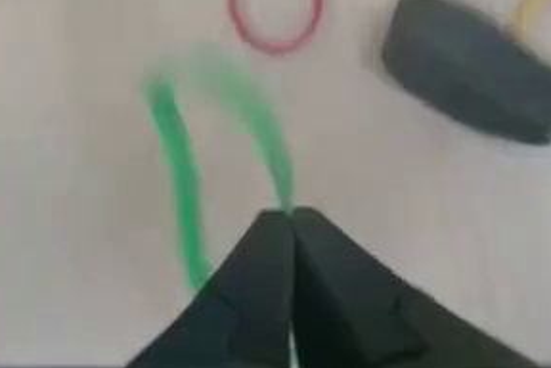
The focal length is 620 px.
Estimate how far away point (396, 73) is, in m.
0.18
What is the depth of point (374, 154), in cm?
18.4
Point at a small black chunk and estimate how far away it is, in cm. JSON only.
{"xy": [456, 62], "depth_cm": 16.7}
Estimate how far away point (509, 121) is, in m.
0.17
